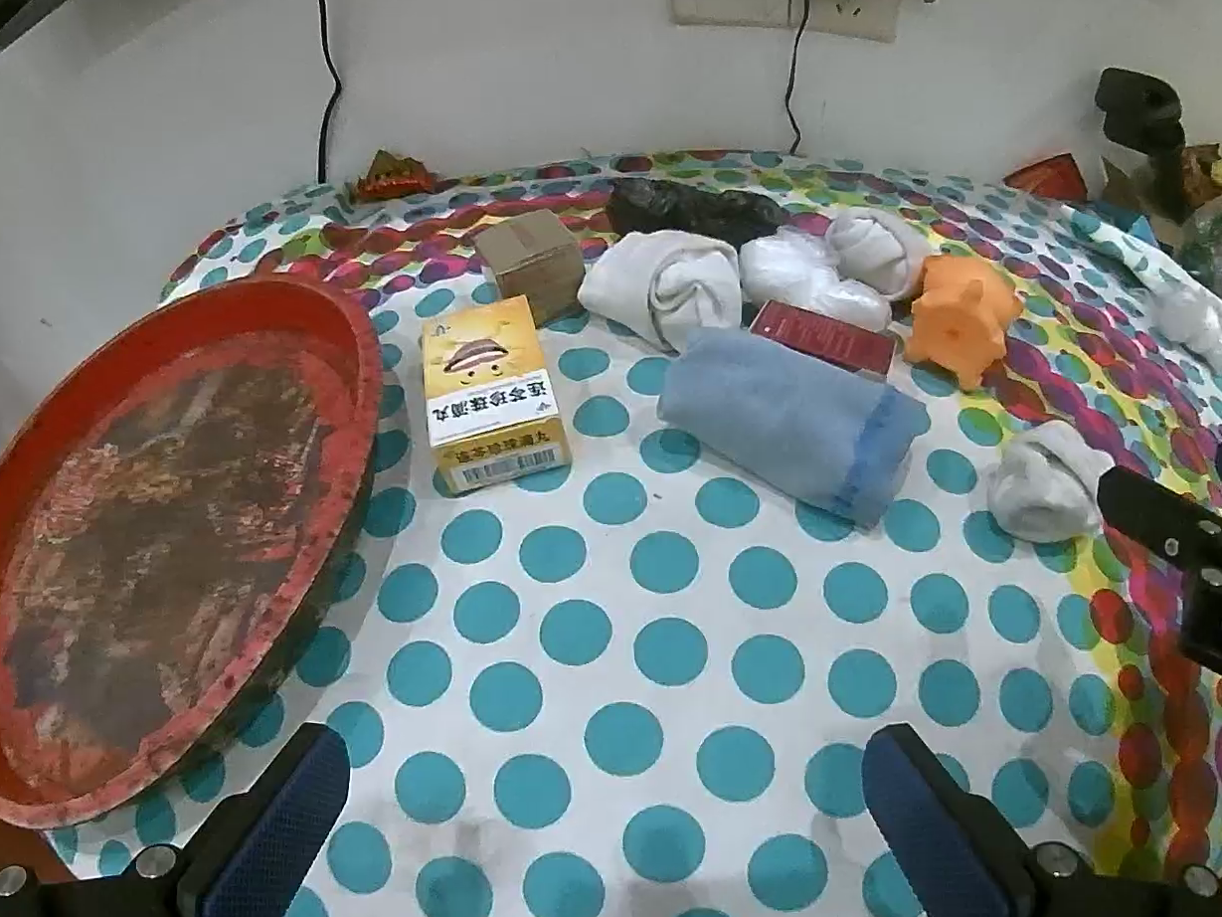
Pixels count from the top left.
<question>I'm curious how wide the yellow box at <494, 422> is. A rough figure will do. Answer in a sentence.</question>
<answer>To fit around the yellow box at <494, 422>, the fingers should spread 5 centimetres.</answer>
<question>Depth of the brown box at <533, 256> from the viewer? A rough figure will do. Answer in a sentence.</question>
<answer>The brown box at <533, 256> is at a depth of 27 centimetres.</answer>
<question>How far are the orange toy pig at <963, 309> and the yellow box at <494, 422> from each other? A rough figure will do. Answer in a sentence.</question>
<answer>The straight-line distance between the orange toy pig at <963, 309> and the yellow box at <494, 422> is 21 centimetres.</answer>
